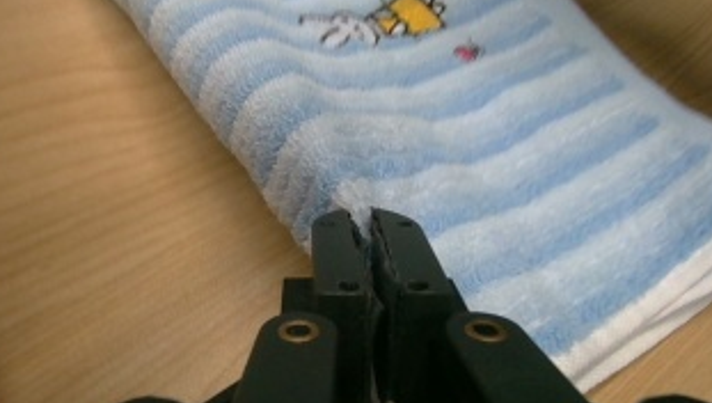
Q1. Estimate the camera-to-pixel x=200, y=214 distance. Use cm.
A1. 14.0 centimetres.

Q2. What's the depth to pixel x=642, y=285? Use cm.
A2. 13.5 centimetres.

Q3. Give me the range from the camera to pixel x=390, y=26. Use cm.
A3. 19.4 centimetres.

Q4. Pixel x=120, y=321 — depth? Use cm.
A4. 11.7 centimetres.

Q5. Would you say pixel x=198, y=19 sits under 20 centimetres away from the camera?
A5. Yes.

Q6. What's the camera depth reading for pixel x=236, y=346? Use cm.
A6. 11.9 centimetres.

